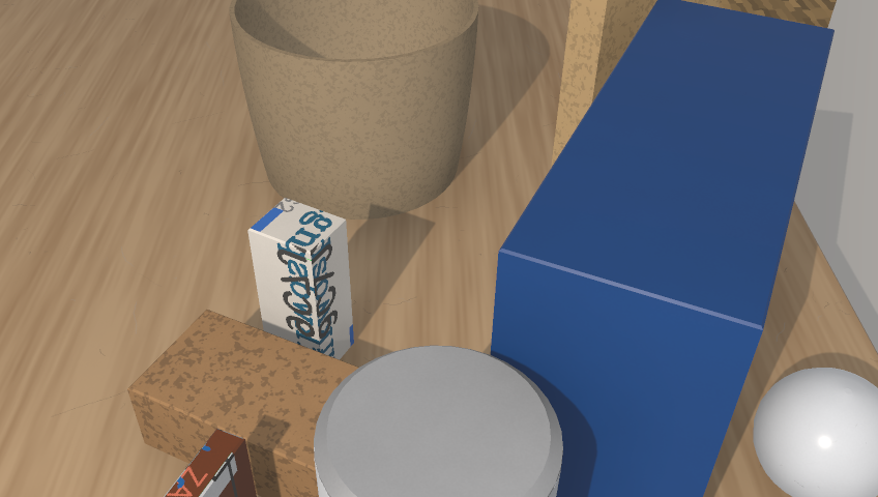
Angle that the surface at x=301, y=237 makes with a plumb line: 90°
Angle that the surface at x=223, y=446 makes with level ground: 0°
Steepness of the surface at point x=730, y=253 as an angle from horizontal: 0°
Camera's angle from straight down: 50°
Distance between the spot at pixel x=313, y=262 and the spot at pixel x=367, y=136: 12 centimeters
